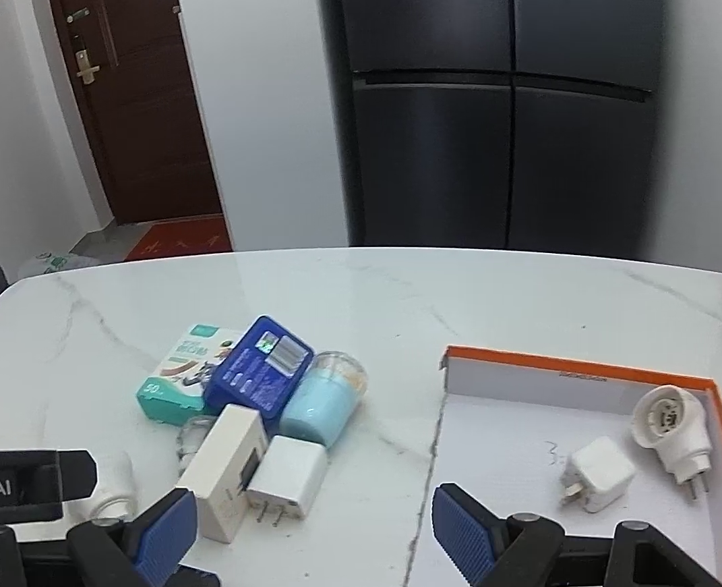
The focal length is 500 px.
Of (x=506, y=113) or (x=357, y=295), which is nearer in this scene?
(x=357, y=295)

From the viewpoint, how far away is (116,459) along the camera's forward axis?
330 millimetres

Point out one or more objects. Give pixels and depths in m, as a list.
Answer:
- white round-headed plug-in socket (670,435): 0.300 m

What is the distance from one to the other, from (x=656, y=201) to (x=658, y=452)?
1200 millimetres

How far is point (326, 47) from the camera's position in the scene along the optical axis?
1.138 metres

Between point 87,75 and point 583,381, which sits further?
point 87,75

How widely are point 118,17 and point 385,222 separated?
1.649m

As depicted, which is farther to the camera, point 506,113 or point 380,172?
point 380,172

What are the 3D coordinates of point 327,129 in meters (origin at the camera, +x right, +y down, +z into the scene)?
(-0.077, -0.422, 1.251)

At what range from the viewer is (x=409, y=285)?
0.544 meters

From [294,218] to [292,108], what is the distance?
0.319 meters

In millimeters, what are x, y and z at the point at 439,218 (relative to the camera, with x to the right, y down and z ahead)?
(217, -211, 1383)

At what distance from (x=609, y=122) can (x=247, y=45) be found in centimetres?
92.5

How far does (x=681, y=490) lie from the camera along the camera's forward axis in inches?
11.84

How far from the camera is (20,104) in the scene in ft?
5.956

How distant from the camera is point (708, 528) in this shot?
0.270m

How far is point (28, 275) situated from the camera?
5.815ft

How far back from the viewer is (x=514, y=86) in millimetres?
1162
